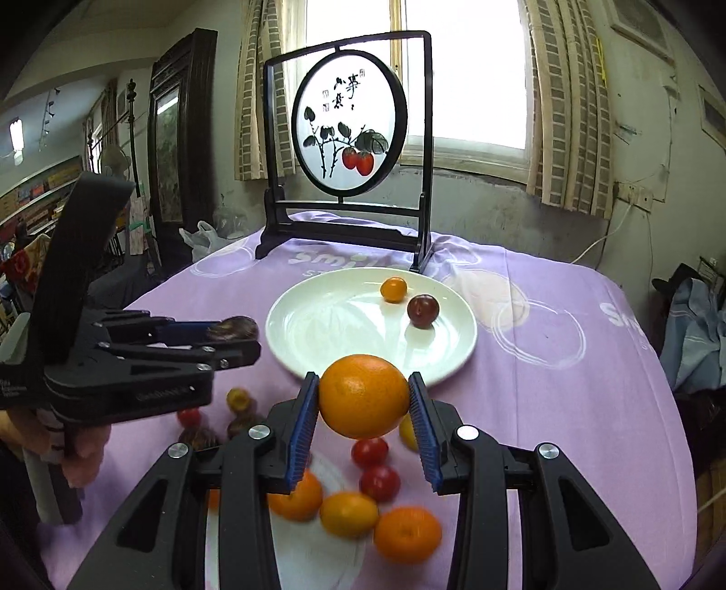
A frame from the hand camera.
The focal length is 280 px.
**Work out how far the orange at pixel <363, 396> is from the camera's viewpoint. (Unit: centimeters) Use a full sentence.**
From where the picture was taken, the orange at pixel <363, 396> is about 10.0 centimetres away.

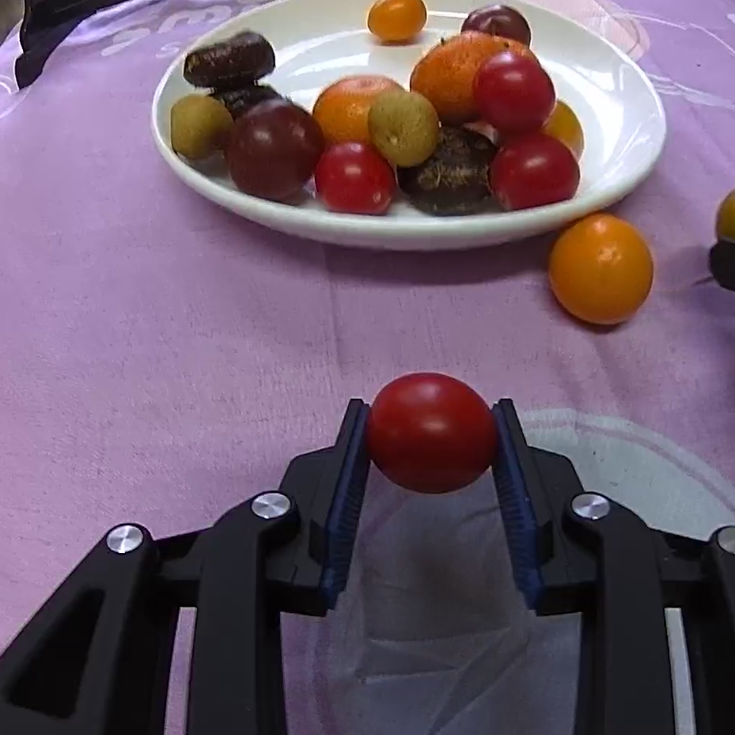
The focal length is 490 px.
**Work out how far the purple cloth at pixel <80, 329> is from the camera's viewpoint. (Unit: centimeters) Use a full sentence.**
From where the picture was taken, the purple cloth at pixel <80, 329> is about 15.5 centimetres away.

